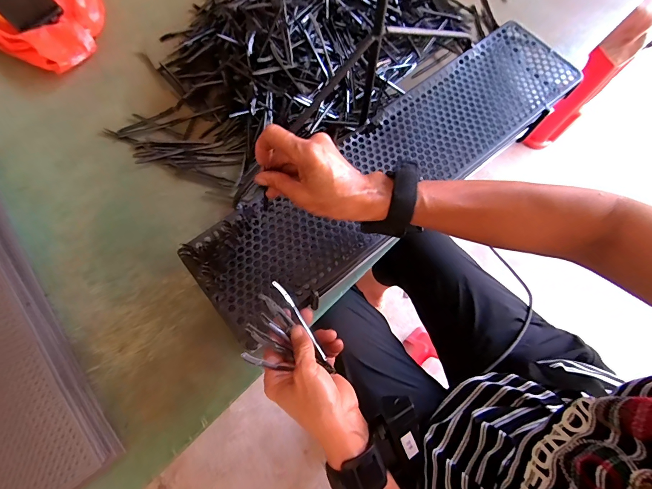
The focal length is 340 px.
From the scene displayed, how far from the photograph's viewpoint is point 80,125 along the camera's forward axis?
0.552m

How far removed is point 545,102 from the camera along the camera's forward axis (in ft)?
1.572

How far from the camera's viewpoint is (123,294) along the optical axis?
480 millimetres

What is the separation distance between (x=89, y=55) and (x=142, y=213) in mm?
302

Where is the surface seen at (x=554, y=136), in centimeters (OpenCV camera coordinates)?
(77.8, -36.9, 115.1)

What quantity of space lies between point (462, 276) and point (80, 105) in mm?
682

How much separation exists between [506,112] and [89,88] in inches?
26.20

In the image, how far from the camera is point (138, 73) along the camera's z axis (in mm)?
579

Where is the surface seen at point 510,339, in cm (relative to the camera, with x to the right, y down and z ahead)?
(26.7, 13.7, 48.9)

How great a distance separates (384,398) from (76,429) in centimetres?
38.2

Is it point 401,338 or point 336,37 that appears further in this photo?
point 401,338

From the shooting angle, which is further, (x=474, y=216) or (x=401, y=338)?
(x=401, y=338)

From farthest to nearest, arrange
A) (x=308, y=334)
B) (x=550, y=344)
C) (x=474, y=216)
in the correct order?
(x=550, y=344) → (x=308, y=334) → (x=474, y=216)

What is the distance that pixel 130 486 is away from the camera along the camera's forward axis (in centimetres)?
39.8

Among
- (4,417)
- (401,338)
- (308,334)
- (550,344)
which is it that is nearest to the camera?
(308,334)

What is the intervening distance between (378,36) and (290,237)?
0.236 meters

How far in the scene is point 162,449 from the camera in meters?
0.413

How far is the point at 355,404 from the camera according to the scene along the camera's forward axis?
320 millimetres

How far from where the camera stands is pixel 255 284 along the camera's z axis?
0.400 metres

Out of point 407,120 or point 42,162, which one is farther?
point 42,162

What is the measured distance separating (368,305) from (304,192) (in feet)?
0.987

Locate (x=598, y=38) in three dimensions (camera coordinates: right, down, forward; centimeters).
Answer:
(52.3, -39.5, 65.0)

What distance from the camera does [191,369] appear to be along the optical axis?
44.9 cm
